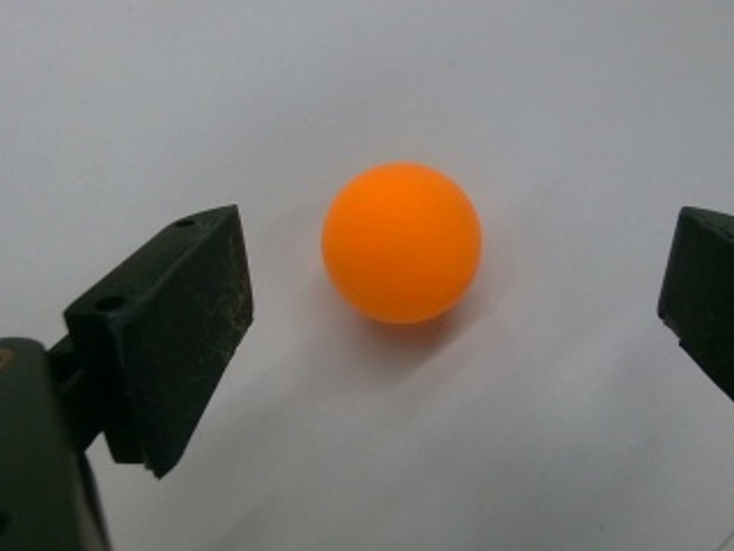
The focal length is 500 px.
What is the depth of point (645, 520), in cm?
12.2
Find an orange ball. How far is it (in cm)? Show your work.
Location: (402, 230)
Edges: (345, 186), (457, 298)
Apparent span = √((457 - 345)² + (298 - 186)²) = 158 px
True span ≈ 3.7 cm
Depth = focal length × true span / apparent span = 500 × 3.7 / 158 = 11.7 cm
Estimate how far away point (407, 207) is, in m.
0.112
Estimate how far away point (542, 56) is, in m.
0.182
